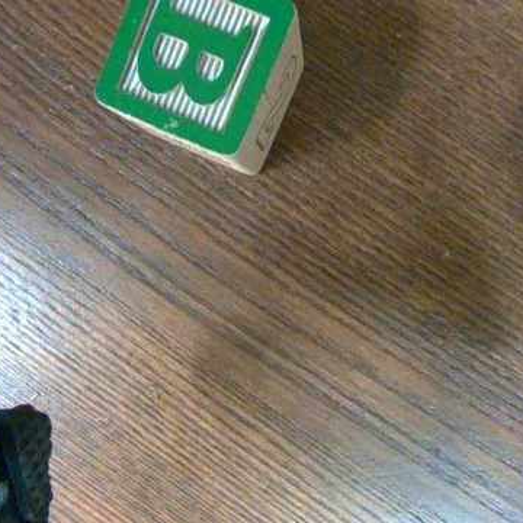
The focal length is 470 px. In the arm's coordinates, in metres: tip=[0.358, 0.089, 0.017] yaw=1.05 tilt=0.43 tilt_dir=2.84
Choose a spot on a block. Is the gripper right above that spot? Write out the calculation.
Block: at (205, 63)
Where the gripper would land: (289, 392)
Offset right in the picture ≈ -0.013 m
Offset up in the picture ≈ 0.070 m
Picture right, in the arm's axes = (cos(yaw), sin(yaw)) = (cos(1.05), sin(1.05)) = (0.498, 0.867)
Picture up, in the arm's axes = (-sin(yaw), cos(yaw)) = (-0.867, 0.498)
Move = offset right · picture right + offset up · picture up = -0.013 · (0.498, 0.867) + 0.070 · (-0.867, 0.498) = (-0.067, 0.024) m
Goal = tip + move = (0.358, 0.089) + (-0.067, 0.024) = (0.291, 0.113) m
Distance to move = √((-0.067)² + 0.024²) = 0.071 m
Lined up (within 0.02 m)? 0.071 ≥ 0.02, so no
